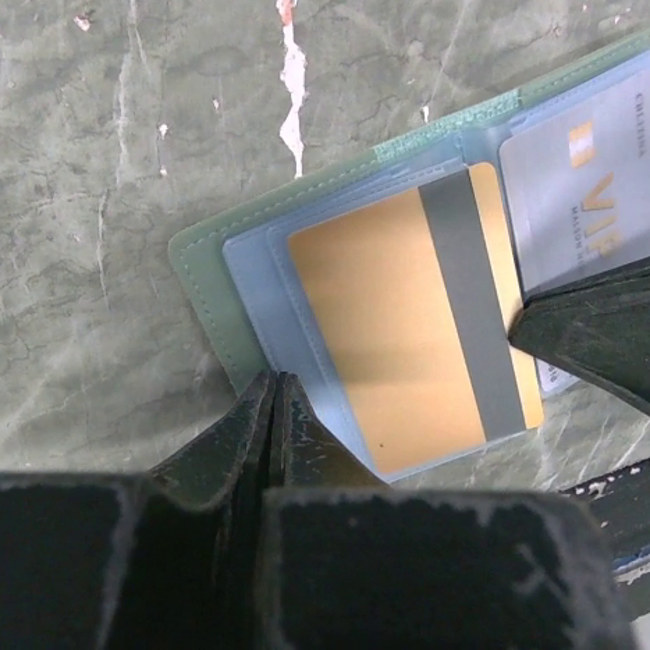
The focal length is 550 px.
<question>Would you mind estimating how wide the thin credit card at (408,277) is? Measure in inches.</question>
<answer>approx. 2.2in</answer>
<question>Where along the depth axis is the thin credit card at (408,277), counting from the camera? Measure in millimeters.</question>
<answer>approx. 148mm</answer>
